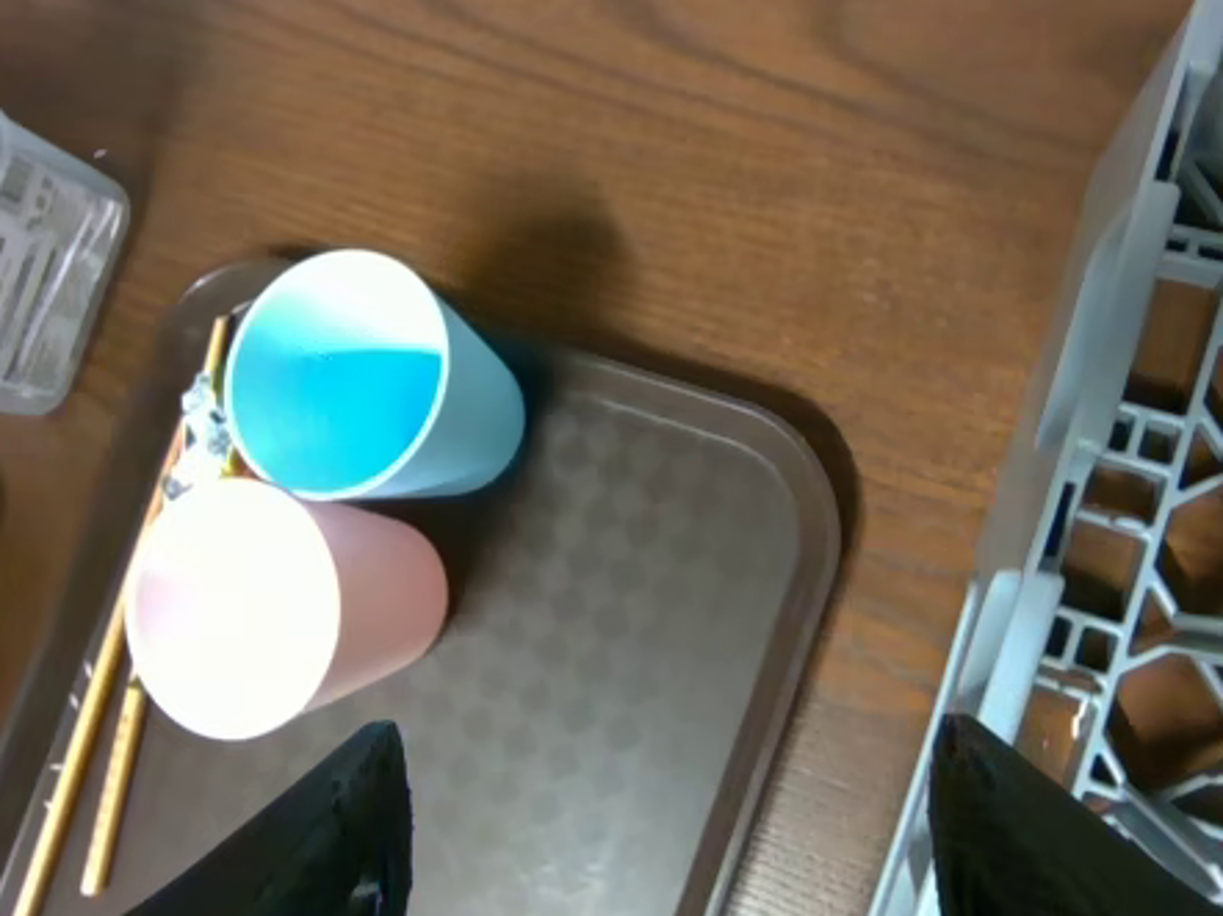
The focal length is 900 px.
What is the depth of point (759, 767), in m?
0.301
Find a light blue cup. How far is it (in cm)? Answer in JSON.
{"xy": [374, 410], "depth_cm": 32.2}
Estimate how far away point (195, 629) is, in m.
0.272
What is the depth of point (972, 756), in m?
0.087
